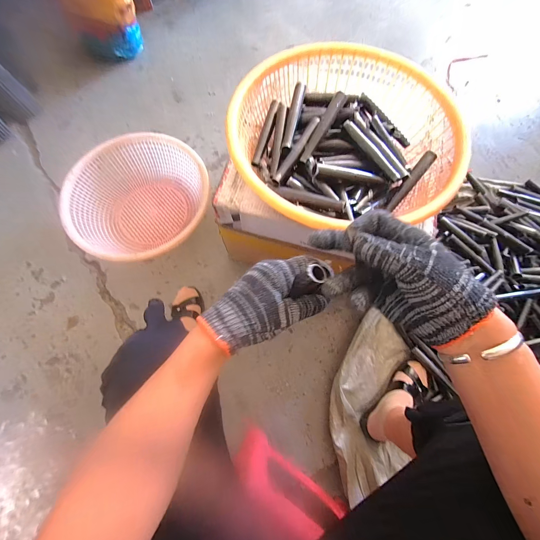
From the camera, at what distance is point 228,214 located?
0.56m

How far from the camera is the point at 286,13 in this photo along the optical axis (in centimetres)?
112.6

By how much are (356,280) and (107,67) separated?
52.00 inches

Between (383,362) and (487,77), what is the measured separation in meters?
1.20

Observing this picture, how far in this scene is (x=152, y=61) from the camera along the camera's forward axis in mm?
1050

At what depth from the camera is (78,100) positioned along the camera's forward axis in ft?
3.25

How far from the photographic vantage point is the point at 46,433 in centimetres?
59.1

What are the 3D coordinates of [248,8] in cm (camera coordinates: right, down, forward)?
(-9.2, -113.5, 113.7)

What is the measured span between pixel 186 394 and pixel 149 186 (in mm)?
808

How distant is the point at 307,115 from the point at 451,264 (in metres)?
0.44

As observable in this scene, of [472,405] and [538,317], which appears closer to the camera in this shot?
[472,405]

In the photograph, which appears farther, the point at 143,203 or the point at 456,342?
the point at 143,203

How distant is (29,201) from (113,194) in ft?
0.92

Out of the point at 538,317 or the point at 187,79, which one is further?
the point at 187,79

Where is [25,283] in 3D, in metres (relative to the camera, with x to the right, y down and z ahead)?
(-0.714, 0.040, 0.763)

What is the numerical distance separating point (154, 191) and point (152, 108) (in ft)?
1.22

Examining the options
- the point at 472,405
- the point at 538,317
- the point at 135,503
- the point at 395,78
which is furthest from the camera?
the point at 538,317

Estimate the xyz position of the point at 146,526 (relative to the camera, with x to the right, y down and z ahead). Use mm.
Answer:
(-97, 201, 205)

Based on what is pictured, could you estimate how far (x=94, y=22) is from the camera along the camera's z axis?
2.897ft

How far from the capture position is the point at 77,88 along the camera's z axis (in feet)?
3.36

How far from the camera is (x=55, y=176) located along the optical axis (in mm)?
887

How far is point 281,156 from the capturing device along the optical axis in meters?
0.49

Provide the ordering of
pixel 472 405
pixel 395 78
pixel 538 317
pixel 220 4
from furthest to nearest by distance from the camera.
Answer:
pixel 220 4 > pixel 538 317 > pixel 395 78 > pixel 472 405
